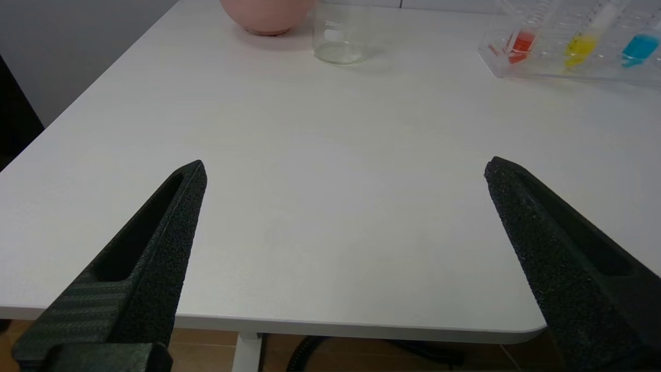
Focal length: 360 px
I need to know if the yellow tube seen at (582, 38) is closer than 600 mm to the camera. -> Yes.
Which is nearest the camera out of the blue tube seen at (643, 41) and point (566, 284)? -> Point (566, 284).
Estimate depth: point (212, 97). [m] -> Roughly 0.39 m.
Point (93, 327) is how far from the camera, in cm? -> Roughly 6 cm.
